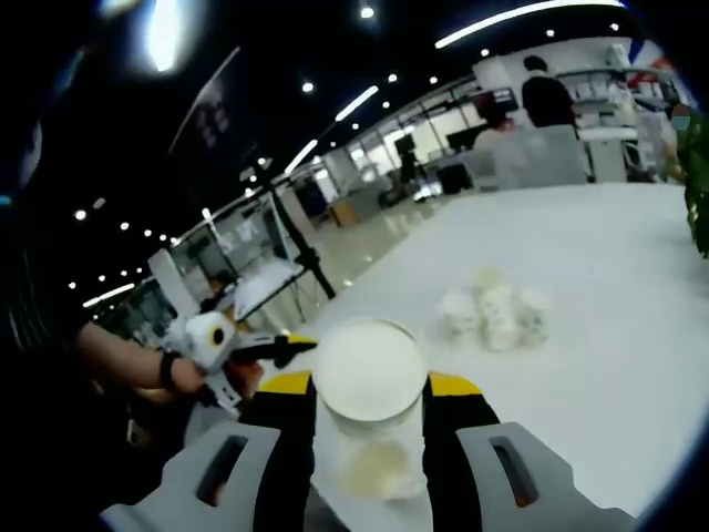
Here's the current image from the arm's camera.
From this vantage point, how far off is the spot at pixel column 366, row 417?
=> about 3.2 in
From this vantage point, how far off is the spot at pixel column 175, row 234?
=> about 163.5 in
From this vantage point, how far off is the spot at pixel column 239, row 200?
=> about 187.1 in
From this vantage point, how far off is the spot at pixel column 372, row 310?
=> about 23.5 in
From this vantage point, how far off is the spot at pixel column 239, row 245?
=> about 193.2 in
